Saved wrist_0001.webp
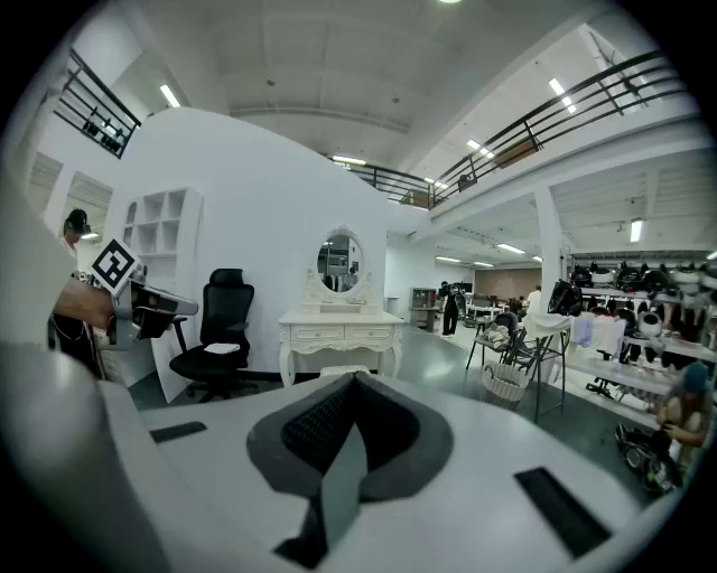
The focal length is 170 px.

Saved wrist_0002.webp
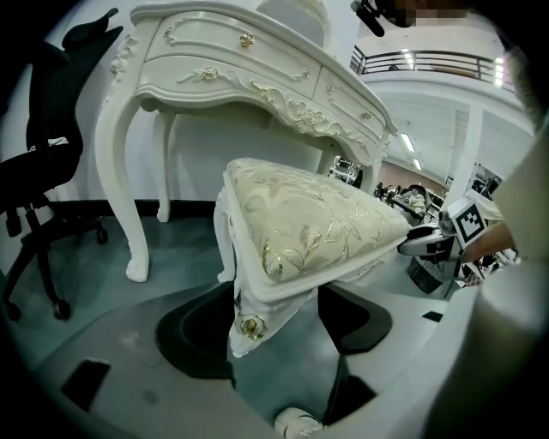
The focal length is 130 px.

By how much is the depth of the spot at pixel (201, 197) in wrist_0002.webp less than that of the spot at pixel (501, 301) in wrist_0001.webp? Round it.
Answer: 4.4 metres.
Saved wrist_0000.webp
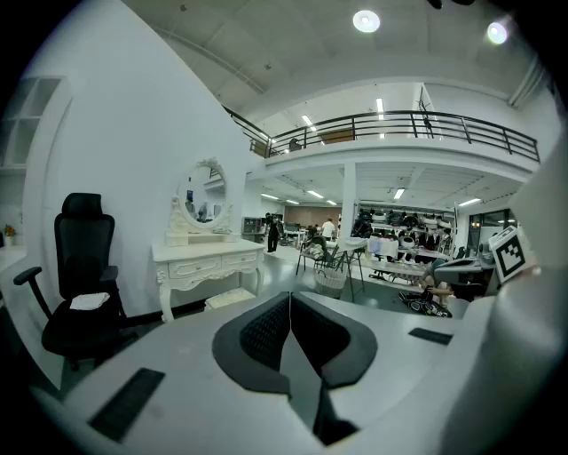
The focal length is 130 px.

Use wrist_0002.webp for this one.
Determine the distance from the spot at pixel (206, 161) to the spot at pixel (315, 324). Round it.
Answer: 0.8 metres.
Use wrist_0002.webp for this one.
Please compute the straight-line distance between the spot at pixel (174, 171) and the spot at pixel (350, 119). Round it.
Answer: 0.8 metres.
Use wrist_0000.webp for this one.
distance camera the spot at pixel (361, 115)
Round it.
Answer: 2.3 metres.
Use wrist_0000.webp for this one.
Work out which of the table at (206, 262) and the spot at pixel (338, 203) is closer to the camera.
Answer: The table at (206, 262).
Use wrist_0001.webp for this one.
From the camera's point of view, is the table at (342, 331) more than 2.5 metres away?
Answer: Nope.
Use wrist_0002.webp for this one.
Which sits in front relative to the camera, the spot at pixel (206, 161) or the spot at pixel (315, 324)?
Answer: The spot at pixel (315, 324).
